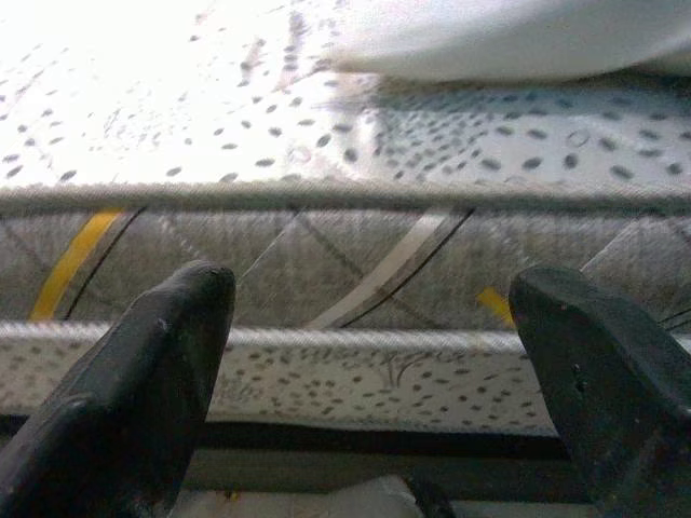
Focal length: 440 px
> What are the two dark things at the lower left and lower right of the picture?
The gripper's fingers
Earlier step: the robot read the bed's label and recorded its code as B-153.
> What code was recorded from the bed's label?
B-153
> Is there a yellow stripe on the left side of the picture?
Yes, there is a yellow stripe on the left side.
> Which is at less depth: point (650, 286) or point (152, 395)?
point (152, 395)
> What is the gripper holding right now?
The gripper isn't holding anything; its dark fingers are open.
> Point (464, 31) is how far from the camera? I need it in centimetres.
18.5
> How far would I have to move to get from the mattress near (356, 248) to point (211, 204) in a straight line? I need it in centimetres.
6.6
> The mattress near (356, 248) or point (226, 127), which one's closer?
mattress near (356, 248)
